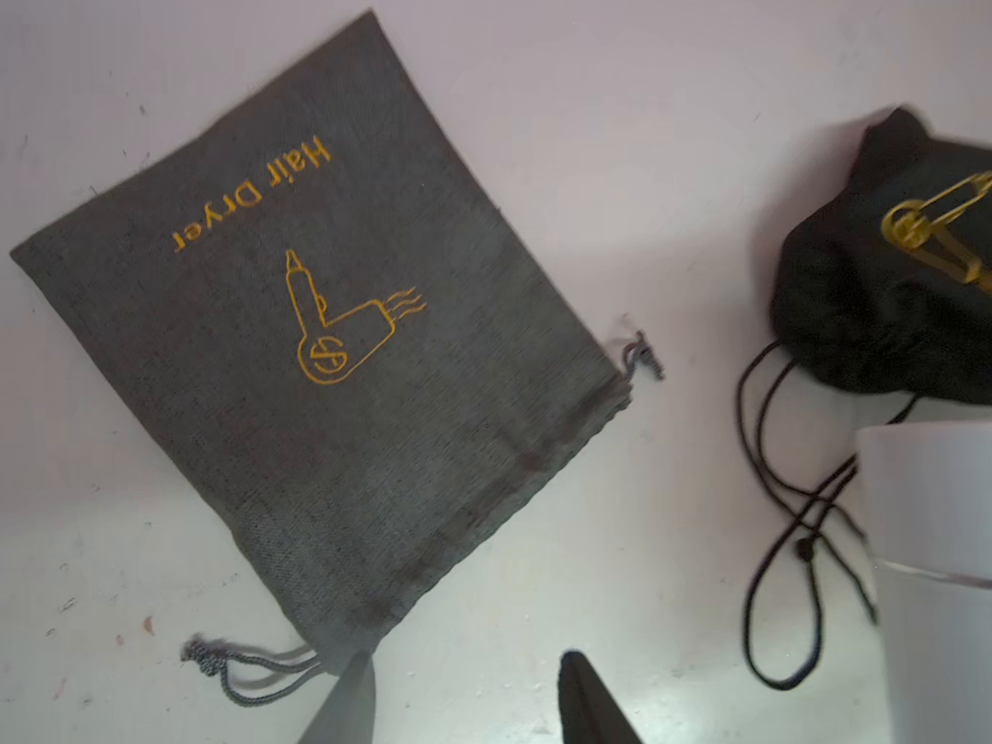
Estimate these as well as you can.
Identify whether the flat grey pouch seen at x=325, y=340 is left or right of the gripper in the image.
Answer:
left
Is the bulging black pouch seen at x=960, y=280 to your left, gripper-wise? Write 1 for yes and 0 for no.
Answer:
0
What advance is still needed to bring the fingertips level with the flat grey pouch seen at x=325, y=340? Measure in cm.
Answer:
17.3 centimeters
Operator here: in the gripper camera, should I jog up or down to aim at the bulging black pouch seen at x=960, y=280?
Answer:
up
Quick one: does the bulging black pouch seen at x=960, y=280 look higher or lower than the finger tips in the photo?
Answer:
higher
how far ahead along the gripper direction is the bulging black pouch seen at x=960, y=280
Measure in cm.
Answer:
18.8 centimeters
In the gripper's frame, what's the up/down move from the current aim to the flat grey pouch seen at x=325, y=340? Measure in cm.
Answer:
up by 0.4 centimeters
